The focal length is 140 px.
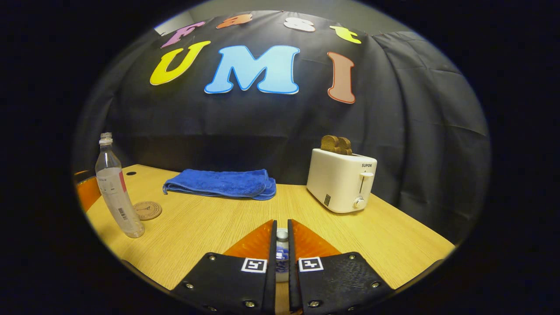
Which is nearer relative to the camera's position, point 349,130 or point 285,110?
point 285,110

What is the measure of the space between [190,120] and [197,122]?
3.8 centimetres

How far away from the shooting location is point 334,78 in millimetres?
464

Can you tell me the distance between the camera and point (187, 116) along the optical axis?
425mm

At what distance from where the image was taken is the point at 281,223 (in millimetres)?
279

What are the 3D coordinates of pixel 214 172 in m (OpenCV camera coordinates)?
(-0.254, 0.050, 0.488)

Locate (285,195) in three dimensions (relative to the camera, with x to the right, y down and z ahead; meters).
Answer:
(0.014, 0.125, 0.435)

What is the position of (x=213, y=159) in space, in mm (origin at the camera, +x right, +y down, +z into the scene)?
(-257, -7, 488)

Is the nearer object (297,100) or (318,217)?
(318,217)

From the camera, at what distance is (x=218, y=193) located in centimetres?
36.2

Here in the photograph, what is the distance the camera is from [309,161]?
518mm

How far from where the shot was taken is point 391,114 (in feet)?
1.54

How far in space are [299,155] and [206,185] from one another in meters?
0.34

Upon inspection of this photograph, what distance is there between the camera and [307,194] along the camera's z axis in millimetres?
456

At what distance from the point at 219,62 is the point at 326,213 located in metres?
0.71

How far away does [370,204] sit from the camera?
0.37 metres

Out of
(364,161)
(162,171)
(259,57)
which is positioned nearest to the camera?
(364,161)

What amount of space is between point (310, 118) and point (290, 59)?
0.30 meters

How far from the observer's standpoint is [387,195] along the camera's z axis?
19.67 inches

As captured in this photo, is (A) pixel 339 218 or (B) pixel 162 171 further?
(B) pixel 162 171

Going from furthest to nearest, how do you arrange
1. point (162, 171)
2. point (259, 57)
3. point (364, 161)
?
point (162, 171) > point (259, 57) > point (364, 161)

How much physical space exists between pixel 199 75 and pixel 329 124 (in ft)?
1.89

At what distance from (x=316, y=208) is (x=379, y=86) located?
2.354 feet
